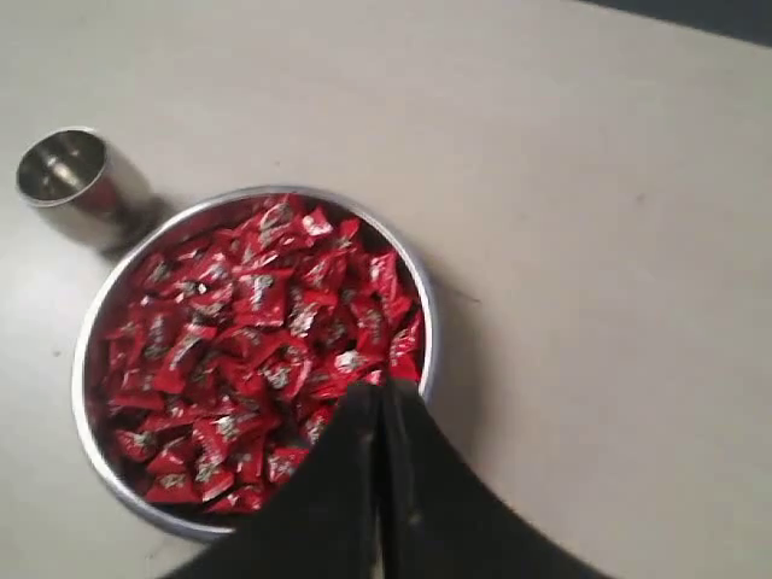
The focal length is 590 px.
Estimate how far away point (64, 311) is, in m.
0.442
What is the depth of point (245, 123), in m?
0.506
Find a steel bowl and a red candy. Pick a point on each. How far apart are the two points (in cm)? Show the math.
Steel bowl: pixel (223, 210), depth ≈ 42.7 cm
Red candy: pixel (247, 325), depth ≈ 38.9 cm
Gap across the image ≈ 8.3 cm
Depth gap = 42.7 - 38.9 = 3.8 cm
Distance = √(gap across the image² + depth gap²) = √(8.3² + 3.8²) = 9.1 cm
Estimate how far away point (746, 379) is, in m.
0.358
